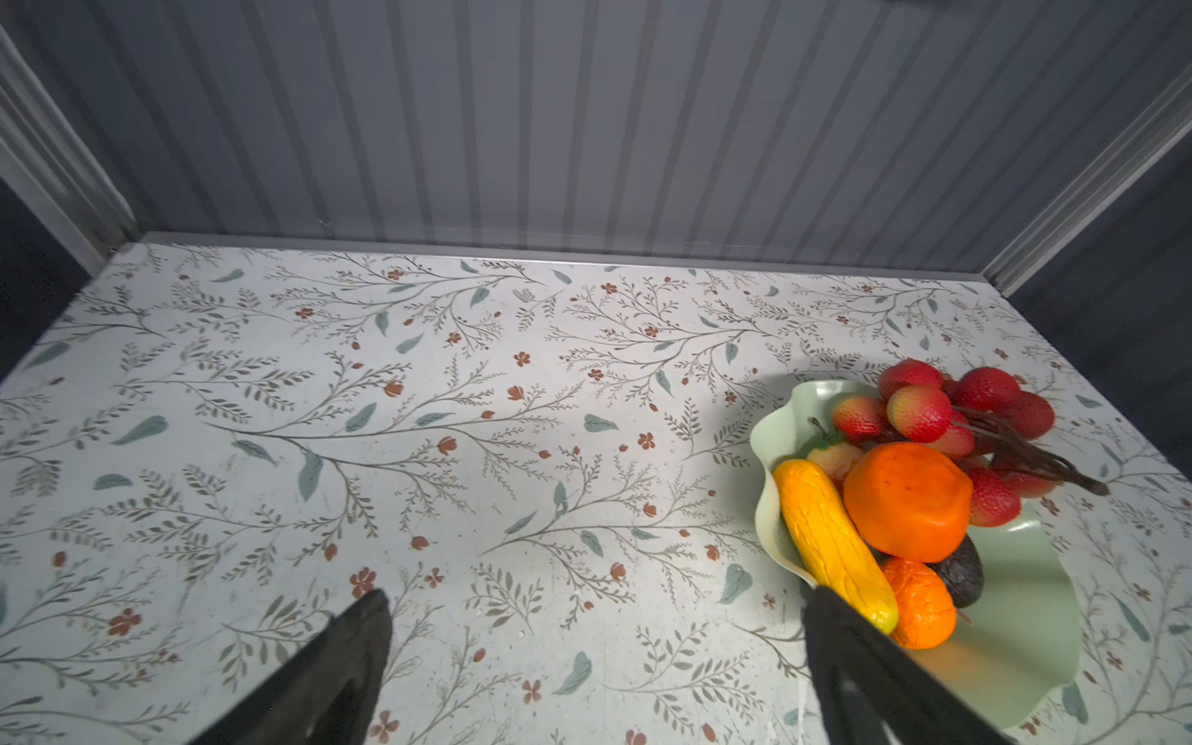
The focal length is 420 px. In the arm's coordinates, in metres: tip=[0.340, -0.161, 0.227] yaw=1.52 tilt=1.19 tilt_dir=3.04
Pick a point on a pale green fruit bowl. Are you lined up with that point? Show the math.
Pale green fruit bowl: pixel (1019, 613)
Where the gripper would land if lowered vertically: (542, 712)
Error right in the image: about 0.321 m
Error up in the image: about 0.047 m
Image right, in the arm's axes = (cos(yaw), sin(yaw)) = (cos(1.52), sin(1.52)) = (0.051, 0.999)
Image up, in the arm's axes = (-sin(yaw), cos(yaw)) = (-0.999, 0.051)
Move = error right * image right + error up * image up = 0.321 * (0.051, 0.999) + 0.047 * (-0.999, 0.051) = (-0.031, 0.323) m
Goal = tip + move = (0.340, -0.161) + (-0.031, 0.323) = (0.309, 0.162) m
Distance to move = sqrt((-0.031)^2 + 0.323^2) = 0.324 m
Lined up (within 0.02 m)? 0.324 >= 0.02, so no
